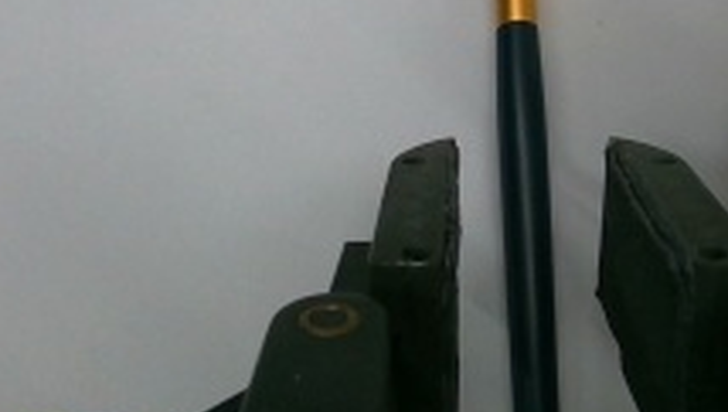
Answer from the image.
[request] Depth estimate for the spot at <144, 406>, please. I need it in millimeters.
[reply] about 118 millimeters
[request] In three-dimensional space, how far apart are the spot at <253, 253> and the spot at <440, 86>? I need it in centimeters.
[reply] about 4.2 centimeters
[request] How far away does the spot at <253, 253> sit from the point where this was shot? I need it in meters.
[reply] about 0.124 meters
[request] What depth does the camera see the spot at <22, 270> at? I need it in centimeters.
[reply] about 12.8 centimeters
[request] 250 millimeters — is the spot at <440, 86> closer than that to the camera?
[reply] yes
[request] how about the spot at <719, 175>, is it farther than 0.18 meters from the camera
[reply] no
